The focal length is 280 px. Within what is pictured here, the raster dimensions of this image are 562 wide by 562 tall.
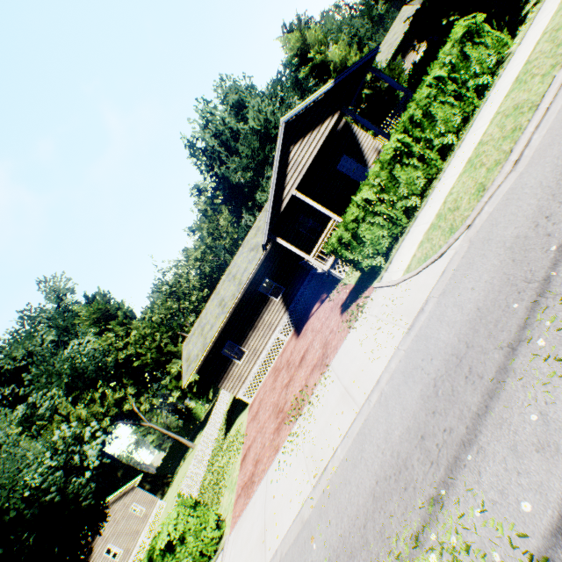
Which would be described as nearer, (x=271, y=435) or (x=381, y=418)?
(x=381, y=418)

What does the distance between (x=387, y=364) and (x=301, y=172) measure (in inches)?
432

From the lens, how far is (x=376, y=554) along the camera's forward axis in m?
4.02

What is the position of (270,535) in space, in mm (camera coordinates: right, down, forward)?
(-274, 6354, 7023)

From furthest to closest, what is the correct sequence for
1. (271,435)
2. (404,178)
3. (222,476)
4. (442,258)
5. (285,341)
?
1. (285,341)
2. (222,476)
3. (271,435)
4. (404,178)
5. (442,258)

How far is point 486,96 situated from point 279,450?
1399 cm

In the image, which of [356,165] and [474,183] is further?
[356,165]

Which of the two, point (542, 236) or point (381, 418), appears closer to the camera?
point (542, 236)

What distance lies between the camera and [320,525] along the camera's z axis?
5.48 m

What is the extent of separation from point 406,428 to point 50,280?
207 ft

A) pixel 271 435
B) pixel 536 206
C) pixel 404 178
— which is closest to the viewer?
pixel 536 206

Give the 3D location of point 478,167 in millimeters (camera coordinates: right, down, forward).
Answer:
(5160, -2977, 7355)

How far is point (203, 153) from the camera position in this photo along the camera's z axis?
58781 mm

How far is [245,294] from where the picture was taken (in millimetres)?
19266

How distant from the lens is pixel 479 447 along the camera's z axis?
3494mm

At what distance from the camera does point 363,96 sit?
2119 centimetres

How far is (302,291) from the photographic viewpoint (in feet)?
64.1

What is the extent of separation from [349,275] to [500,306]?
935 cm

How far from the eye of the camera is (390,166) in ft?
32.4

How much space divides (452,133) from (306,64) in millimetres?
15959

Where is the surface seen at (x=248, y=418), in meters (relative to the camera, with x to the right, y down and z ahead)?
(-1.97, 8.43, 17.23)

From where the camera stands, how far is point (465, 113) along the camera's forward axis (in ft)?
34.0

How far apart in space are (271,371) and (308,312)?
15.4ft
